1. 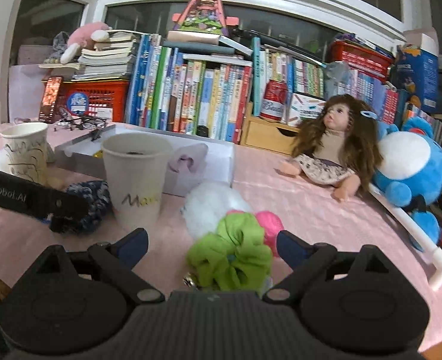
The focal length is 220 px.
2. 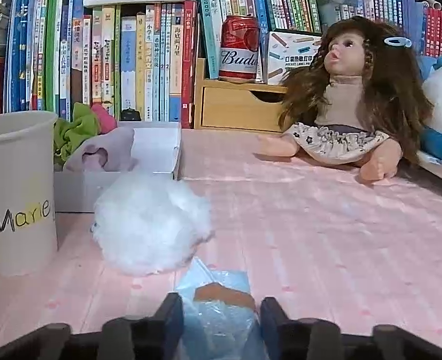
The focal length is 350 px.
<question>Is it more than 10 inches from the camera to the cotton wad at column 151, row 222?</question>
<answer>No.</answer>
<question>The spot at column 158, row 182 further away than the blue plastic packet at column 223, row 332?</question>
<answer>Yes.</answer>
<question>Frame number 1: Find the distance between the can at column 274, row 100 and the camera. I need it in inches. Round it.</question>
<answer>22 inches.</answer>
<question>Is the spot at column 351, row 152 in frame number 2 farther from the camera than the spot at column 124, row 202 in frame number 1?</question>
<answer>Yes.</answer>
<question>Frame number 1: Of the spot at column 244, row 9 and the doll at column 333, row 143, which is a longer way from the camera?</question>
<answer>The spot at column 244, row 9.</answer>
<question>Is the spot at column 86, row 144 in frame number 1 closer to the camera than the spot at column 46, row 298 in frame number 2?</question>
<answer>No.</answer>
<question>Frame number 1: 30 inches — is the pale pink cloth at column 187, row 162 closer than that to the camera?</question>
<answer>Yes.</answer>
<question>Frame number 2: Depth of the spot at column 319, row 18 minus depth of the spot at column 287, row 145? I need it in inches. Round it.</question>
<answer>7 inches.</answer>
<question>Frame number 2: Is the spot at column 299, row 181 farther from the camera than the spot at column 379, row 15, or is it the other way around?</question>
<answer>The spot at column 379, row 15.</answer>
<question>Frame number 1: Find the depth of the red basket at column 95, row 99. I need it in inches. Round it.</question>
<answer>23 inches.</answer>
